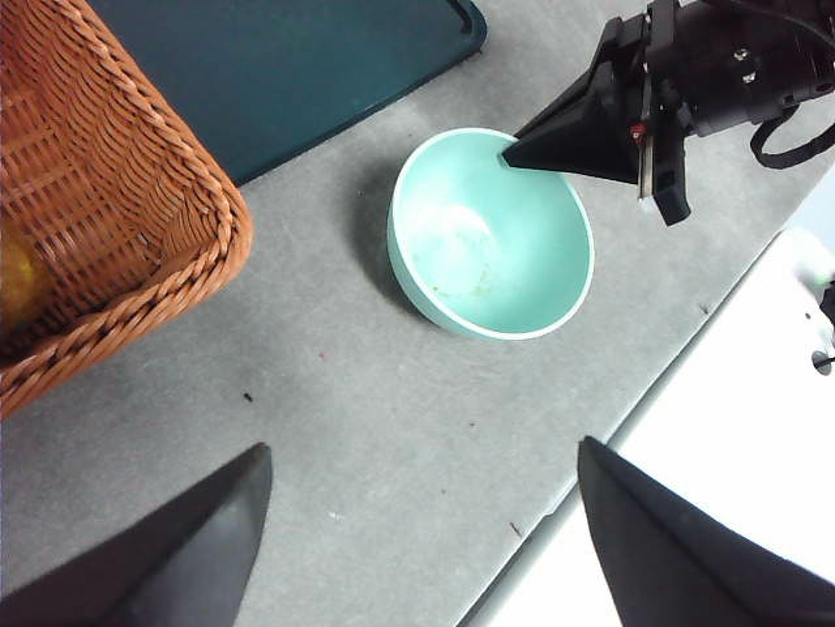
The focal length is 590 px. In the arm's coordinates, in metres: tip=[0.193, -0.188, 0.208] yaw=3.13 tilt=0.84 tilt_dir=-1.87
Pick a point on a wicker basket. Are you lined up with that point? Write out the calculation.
Wicker basket: pixel (90, 222)
Spot straight below the gripper: (313, 535)
Offset right in the picture ~ -0.121 m
Offset up in the picture ~ 0.136 m
Picture right, in the arm's axes = (cos(yaw), sin(yaw)) = (cos(3.13), sin(3.13)) = (-1.000, 0.012)
Picture up, in the arm's axes = (-sin(yaw), cos(yaw)) = (-0.012, -1.000)
Move = offset right * picture right + offset up * picture up = -0.121 * (-1.000, 0.012) + 0.136 * (-0.012, -1.000) = (0.119, -0.137) m
New position = tip + move = (0.193, -0.188) + (0.119, -0.137) = (0.312, -0.325) m
Length of the move = sqrt(0.119**2 + (-0.137)**2) = 0.181 m
Lined up (within 0.02 m)? 0.181 >= 0.02, so no
